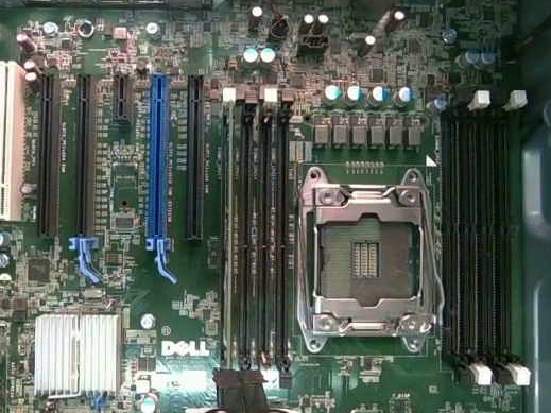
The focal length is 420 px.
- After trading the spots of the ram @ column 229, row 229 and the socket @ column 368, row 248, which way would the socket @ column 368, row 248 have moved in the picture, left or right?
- left
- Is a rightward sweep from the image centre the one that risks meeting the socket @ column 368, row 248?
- yes
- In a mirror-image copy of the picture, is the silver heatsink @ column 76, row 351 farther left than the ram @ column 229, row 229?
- no
